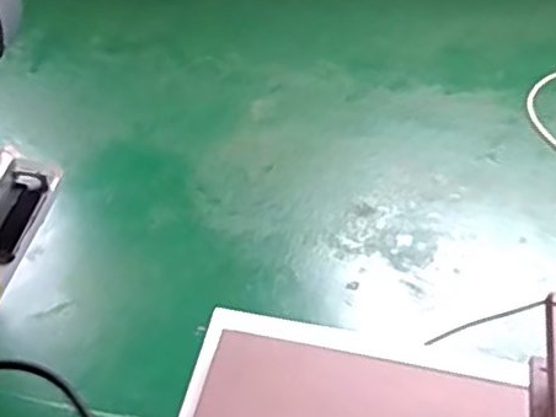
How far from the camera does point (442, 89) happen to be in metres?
2.773

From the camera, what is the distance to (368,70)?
9.454 ft

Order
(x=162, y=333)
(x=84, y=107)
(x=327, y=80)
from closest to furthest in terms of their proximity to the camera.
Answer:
(x=162, y=333) < (x=84, y=107) < (x=327, y=80)

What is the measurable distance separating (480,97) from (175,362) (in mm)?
1442

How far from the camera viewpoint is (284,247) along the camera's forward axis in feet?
7.260

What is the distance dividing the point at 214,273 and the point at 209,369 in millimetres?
839

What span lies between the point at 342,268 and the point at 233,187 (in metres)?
0.442

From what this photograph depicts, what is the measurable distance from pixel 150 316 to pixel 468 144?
1.169 meters

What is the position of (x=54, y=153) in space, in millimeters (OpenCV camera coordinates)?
(-715, -179, 2412)

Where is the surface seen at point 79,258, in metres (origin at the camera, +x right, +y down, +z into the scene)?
(-0.574, 0.146, 2.182)

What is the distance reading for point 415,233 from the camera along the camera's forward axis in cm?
225.8

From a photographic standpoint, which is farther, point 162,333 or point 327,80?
point 327,80

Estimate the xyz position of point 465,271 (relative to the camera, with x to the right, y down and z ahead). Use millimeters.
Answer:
(498, 169, 2167)

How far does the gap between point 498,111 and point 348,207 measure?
688 mm

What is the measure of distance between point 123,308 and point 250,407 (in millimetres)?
886

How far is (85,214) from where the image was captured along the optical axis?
7.449 feet

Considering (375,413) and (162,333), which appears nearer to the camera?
(375,413)

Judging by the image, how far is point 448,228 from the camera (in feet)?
7.490

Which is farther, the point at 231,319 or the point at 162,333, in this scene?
the point at 162,333

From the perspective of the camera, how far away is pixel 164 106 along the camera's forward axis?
2656mm

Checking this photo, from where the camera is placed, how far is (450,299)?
209.9cm

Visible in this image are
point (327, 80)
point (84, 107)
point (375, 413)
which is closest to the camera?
point (375, 413)

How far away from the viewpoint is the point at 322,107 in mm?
2672
